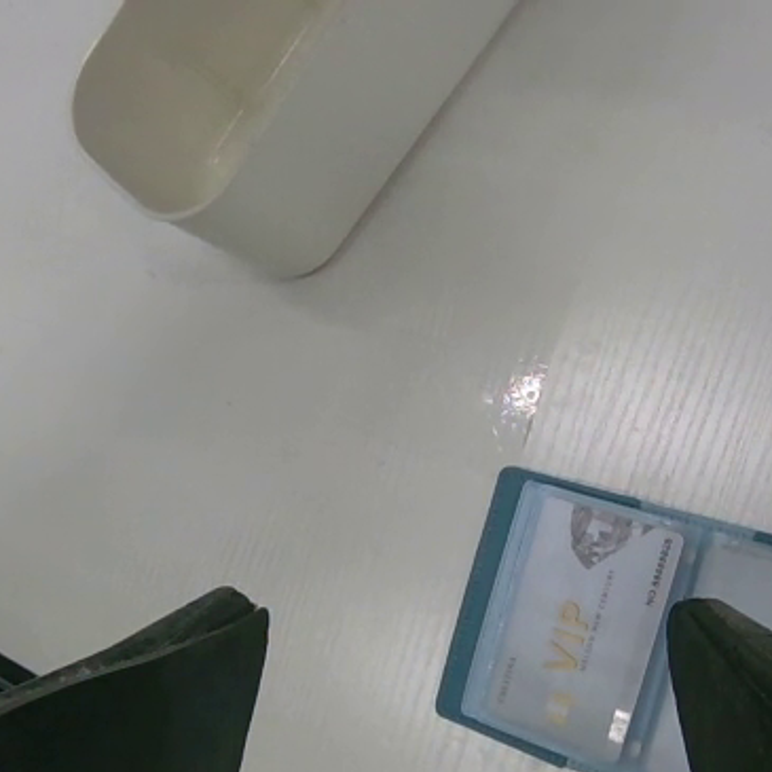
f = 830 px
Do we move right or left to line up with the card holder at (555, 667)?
Right
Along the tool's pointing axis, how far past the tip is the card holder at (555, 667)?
6.9 centimeters
